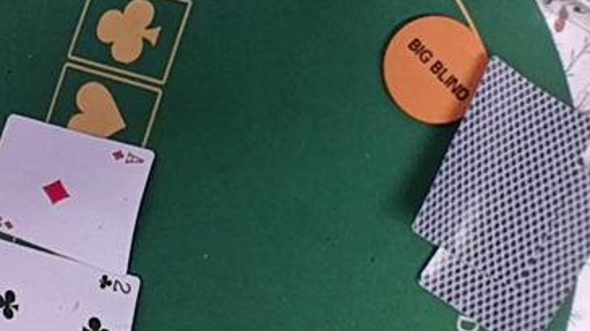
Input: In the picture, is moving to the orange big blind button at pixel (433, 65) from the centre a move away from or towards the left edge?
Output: away from
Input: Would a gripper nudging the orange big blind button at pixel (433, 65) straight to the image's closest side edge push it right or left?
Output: right
